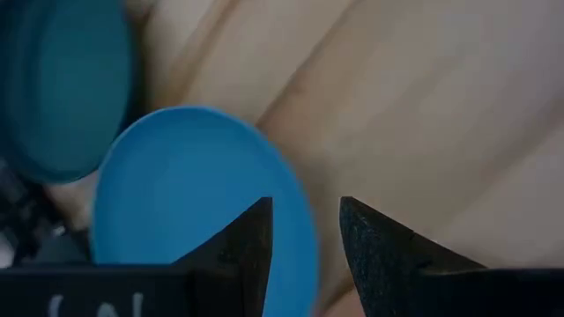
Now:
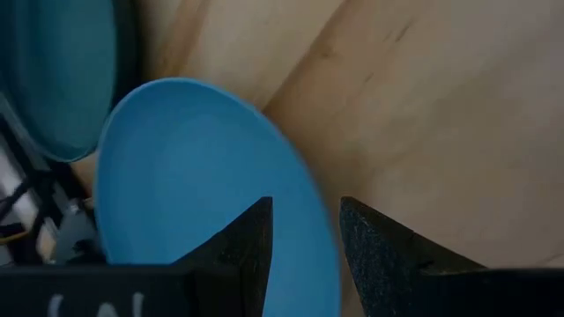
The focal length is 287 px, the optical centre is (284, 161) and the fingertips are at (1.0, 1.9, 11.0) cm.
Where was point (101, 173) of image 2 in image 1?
[101, 190]
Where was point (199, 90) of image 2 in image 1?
[204, 112]
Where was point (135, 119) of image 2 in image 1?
[142, 138]
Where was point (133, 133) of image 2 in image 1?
[137, 151]
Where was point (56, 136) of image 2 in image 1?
[49, 162]
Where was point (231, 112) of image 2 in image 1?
[228, 130]
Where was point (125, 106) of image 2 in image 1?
[133, 130]
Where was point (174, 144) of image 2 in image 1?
[174, 159]
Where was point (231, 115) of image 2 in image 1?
[228, 133]
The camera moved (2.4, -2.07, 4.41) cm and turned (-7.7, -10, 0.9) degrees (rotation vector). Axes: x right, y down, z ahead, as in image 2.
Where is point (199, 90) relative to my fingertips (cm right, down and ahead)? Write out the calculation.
Same point in image 1: (204, 112)
Lens distortion: small
Without the rotation = (204, 112) rotated by (7.7, 10, -0.9) degrees = (253, 74)
Disparity in x = 253 − 199 = 54 px
Pixels from centre = 253 − 284 = -31 px
Depth = (focal length × move right − pixels from centre × move ahead) / disparity = (287 × 2.4 − (-31) × 4.41) / 54 = (688.8 − (-136.71)) / 54 = 825.51 / 54 = 15.3 cm
Right of the camera = (x − centre x) × depth / focal length = (199 − 284) × 15.3 / 287 = -4.5 cm
Down from the camera = (y − centre y) × depth / focal length = (90 − 161) × 15.3 / 287 = -3.8 cm
Offset = (right, down, depth) − fingertips = (-4.5, -3.8, 15.3) − (1.0, 1.9, 11.0) = (-5.5, -5.7, 4.3) cm
Between the fingers? no
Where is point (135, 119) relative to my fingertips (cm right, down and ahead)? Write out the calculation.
Same point in image 1: (142, 138)
Lens distortion: small
Without the rotation = (142, 138) rotated by (7.7, 10, -0.9) degrees = (197, 103)
Disparity in x = 197 − 135 = 62 px
Pixels from centre = 197 − 284 = -87 px
Depth = (focal length × move right − pixels from centre × move ahead) / disparity = (287 × 2.4 − (-87) × 4.41) / 62 = (688.8 − (-383.67)) / 62 = 1072.47 / 62 = 17.3 cm
Right of the camera = (x − centre x) × depth / focal length = (135 − 284) × 17.3 / 287 = -9.0 cm
Down from the camera = (y − centre y) × depth / focal length = (119 − 161) × 17.3 / 287 = -2.5 cm
Offset = (right, down, depth) − fingertips = (-9.0, -2.5, 17.3) − (1.0, 1.9, 11.0) = (-10.0, -4.4, 6.3) cm
Between the fingers? no
